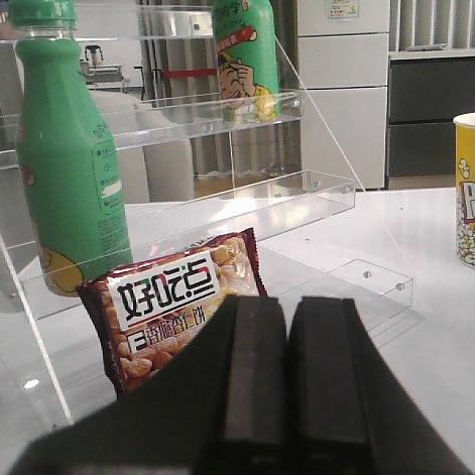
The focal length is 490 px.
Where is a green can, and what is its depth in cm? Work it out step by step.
Position in the image: (243, 22)
Edges: (218, 62), (275, 57)
Apparent size = √((275 - 218)² + (62 - 57)²) = 57 px
Actual size ≈ 6.2 cm
Distance from the camera = focal length · actual size / apparent size = 490 · 6.2 / 57 = 53.3 cm
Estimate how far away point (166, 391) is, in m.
0.07
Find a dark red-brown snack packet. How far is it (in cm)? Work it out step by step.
Position in the image: (146, 307)
Edges: (99, 337), (261, 282)
Apparent size = √((261 - 99)² + (337 - 282)²) = 171 px
Actual size ≈ 13.3 cm
Distance from the camera = focal length · actual size / apparent size = 490 · 13.3 / 171 = 38.1 cm
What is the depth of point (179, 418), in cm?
6.9
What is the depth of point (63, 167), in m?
0.34
